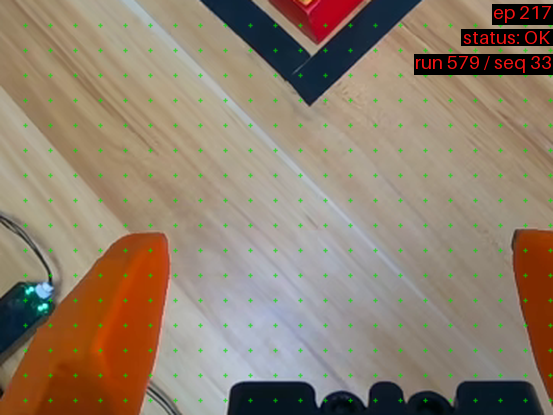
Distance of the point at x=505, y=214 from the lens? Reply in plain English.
30.0 centimetres or so.
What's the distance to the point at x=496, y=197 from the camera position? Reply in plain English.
The camera is 30.2 centimetres from the point at x=496, y=197.
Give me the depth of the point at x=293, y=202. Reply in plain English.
It's about 32.2 centimetres away.
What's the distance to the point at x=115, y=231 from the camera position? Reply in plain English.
Estimated at 33.8 centimetres.
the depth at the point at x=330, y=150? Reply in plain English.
It's roughly 32.2 centimetres from the lens.
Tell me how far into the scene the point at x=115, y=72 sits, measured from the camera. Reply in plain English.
The camera is 35.1 centimetres from the point at x=115, y=72.
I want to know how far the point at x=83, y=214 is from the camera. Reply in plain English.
It's 34.3 centimetres away.
